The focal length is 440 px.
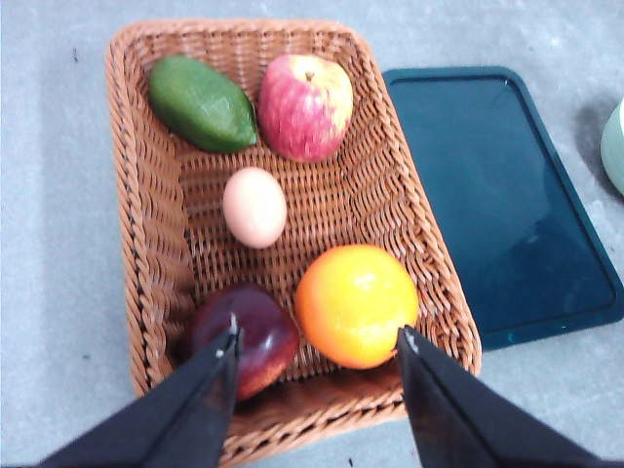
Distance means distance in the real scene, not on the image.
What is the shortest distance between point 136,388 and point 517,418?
0.198 m

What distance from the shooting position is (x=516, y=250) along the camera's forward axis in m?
0.380

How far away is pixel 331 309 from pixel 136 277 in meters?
0.111

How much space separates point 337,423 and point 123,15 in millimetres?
392

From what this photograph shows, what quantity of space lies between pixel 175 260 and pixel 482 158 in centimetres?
28.7

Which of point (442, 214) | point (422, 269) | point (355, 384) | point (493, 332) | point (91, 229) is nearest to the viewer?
point (355, 384)

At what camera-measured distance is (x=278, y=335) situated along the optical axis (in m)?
0.246

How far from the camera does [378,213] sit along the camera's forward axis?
33.3 centimetres

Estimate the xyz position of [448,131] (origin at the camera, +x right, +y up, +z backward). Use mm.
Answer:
(118, 97, -420)

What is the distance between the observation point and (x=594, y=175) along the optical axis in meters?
0.438

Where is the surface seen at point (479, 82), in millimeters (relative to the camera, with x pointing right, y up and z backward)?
(158, 155, -456)

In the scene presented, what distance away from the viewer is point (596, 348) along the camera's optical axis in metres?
0.360

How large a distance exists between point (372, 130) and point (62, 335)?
258 mm

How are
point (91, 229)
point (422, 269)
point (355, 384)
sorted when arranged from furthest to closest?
point (91, 229) > point (422, 269) > point (355, 384)

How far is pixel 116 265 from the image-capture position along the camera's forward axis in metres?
0.311

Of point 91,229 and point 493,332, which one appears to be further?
point 493,332

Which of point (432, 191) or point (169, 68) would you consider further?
point (432, 191)

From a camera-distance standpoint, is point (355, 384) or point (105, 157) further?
point (105, 157)

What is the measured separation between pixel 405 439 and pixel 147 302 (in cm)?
19.1

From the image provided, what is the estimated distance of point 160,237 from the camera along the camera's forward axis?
0.279 m

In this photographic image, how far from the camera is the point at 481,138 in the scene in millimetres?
424

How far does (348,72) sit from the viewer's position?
36.5 centimetres

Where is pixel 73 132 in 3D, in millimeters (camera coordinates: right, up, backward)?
(-195, 79, -346)
